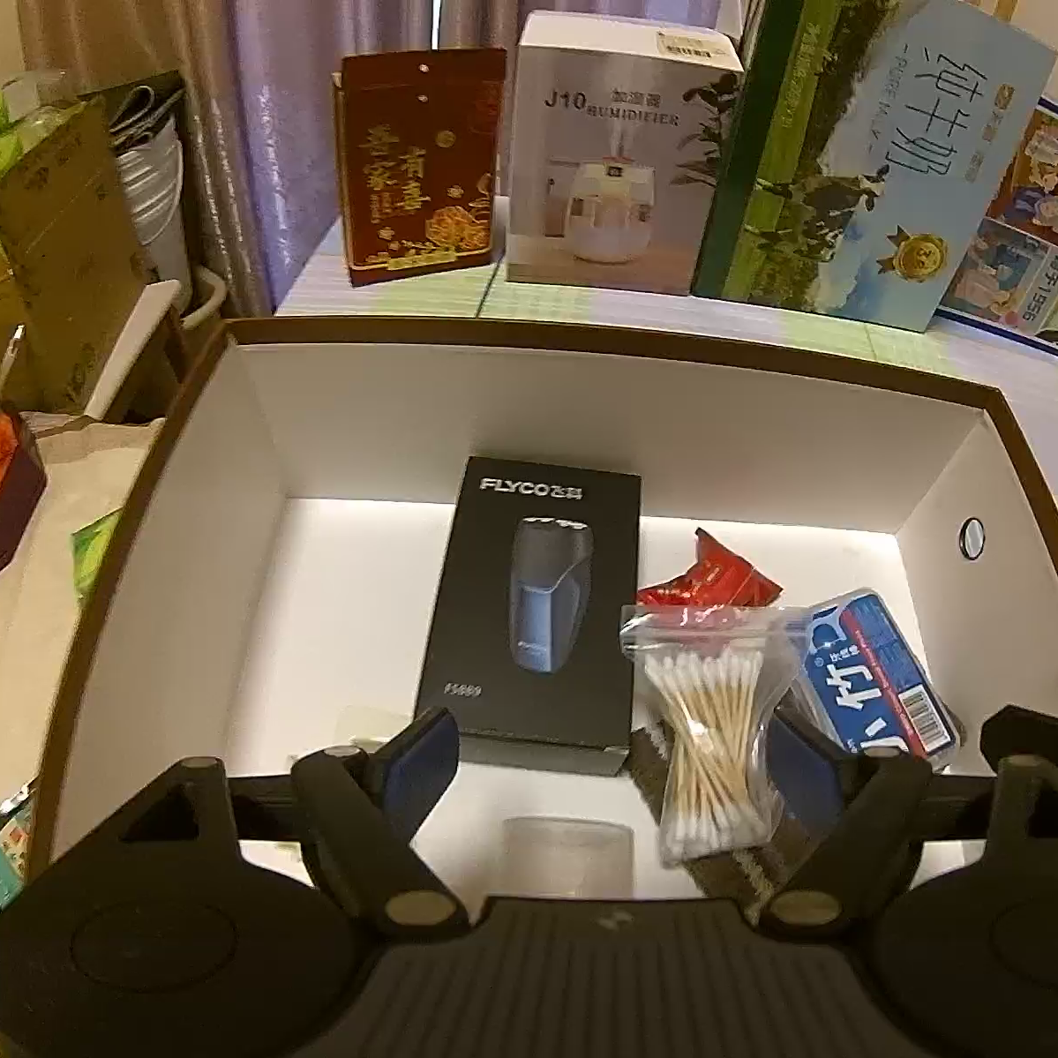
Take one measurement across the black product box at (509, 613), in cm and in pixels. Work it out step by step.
Actual size ~ 7.0 cm
Edges: (435, 605), (619, 625)
Apparent size = sqrt((619 - 435)**2 + (625 - 605)**2) = 185 px
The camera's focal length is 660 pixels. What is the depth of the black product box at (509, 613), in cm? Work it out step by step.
Depth = focal length * actual size / apparent size = 660 * 7.0 / 185 = 25.0 cm
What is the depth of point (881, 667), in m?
0.247
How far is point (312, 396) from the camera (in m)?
0.254
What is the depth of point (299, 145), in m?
1.056
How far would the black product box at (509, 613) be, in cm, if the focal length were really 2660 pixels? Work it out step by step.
Depth = focal length * actual size / apparent size = 2660 * 7.0 / 185 = 100.6 cm
